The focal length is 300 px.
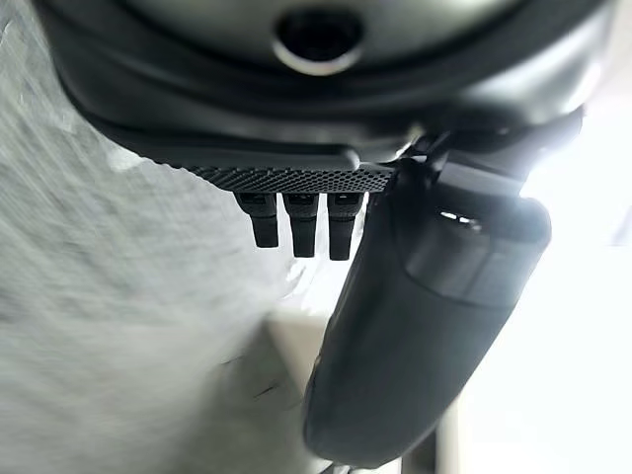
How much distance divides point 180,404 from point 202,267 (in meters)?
0.40

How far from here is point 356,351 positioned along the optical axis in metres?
0.07

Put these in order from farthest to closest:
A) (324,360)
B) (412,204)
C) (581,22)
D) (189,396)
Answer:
(189,396), (324,360), (412,204), (581,22)

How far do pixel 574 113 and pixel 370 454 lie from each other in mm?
92

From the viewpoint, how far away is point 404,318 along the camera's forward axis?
0.226 feet

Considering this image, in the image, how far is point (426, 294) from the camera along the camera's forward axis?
0.06m

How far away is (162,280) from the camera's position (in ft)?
2.62

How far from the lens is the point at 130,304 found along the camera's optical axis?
2.370 feet

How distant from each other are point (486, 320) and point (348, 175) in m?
0.05

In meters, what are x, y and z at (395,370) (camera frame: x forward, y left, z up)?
(0.073, -0.016, -0.029)

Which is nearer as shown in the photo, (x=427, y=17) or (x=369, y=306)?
(x=427, y=17)

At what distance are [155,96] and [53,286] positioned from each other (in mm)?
736

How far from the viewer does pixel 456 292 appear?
6.0 centimetres

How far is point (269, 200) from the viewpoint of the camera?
138mm

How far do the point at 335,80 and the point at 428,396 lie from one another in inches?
2.73

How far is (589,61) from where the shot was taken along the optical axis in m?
0.04

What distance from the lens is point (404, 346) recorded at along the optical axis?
0.237 ft

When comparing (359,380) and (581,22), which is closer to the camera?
(581,22)

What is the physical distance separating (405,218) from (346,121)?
22 mm

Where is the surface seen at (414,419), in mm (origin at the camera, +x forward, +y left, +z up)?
(74, -20, -42)

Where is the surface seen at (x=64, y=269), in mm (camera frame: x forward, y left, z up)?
(589, 525, -38)

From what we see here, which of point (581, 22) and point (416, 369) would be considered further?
point (416, 369)

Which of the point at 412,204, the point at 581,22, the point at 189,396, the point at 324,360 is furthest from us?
the point at 189,396
